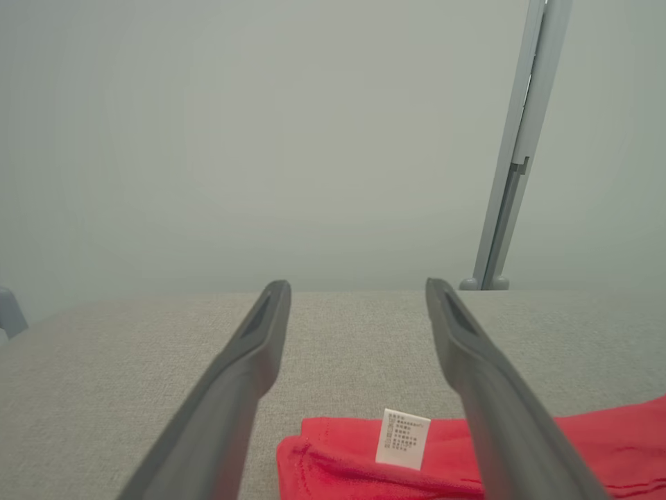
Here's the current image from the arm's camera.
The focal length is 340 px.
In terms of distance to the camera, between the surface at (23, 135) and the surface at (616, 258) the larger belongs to the surface at (616, 258).
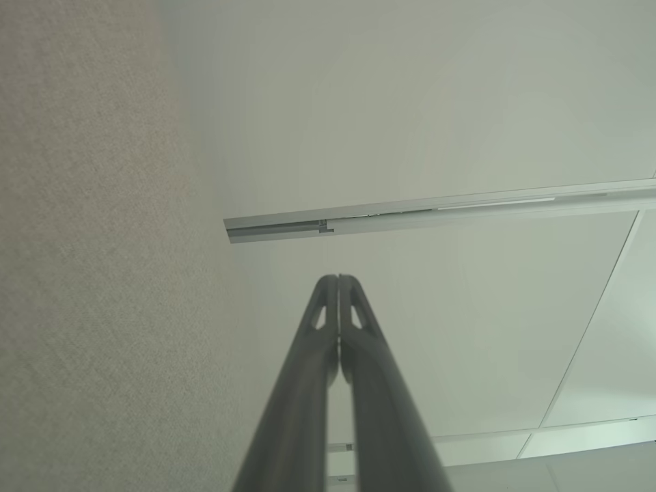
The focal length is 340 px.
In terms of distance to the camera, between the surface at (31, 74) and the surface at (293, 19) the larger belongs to the surface at (293, 19).
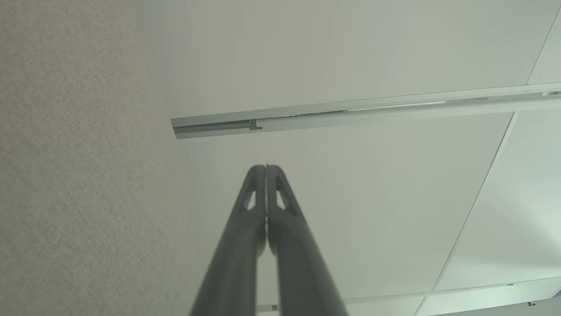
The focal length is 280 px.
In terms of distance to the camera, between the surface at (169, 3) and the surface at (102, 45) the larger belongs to the surface at (169, 3).
